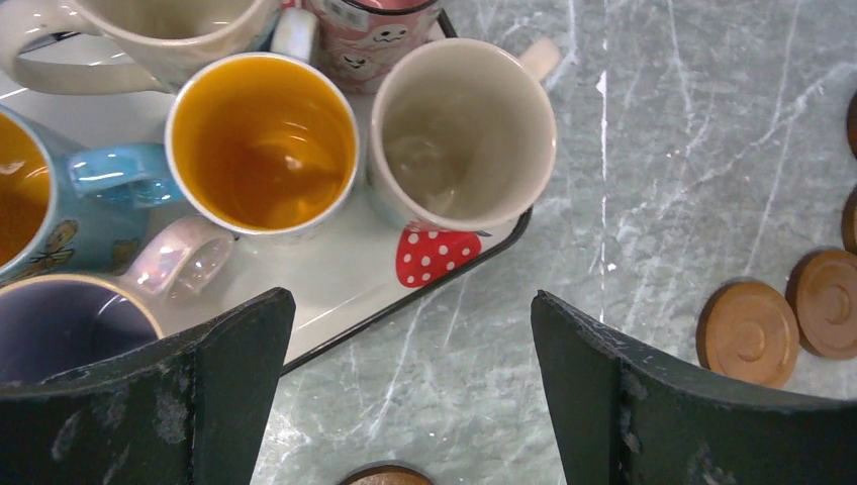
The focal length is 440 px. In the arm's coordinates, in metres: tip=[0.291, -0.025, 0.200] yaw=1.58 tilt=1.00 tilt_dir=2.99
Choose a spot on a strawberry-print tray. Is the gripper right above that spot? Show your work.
Strawberry-print tray: pixel (355, 272)
Going straight down, the gripper lands at: (359, 290)
Error right in the picture ≈ -0.003 m
Error up in the picture ≈ 0.014 m
Picture right, in the arm's axes = (cos(yaw), sin(yaw)) = (cos(1.58), sin(1.58)) = (-0.009, 1.000)
Picture up, in the arm's axes = (-sin(yaw), cos(yaw)) = (-1.000, -0.009)
Move = error right · picture right + error up · picture up = -0.003 · (-0.009, 1.000) + 0.014 · (-1.000, -0.009) = (-0.014, -0.003) m
Goal = tip + move = (0.291, -0.025) + (-0.014, -0.003) = (0.277, -0.028) m
Length of the move = √((-0.014)² + (-0.003)²) = 0.014 m
Lined up (within 0.02 m)? 0.014 < 0.02, so yes
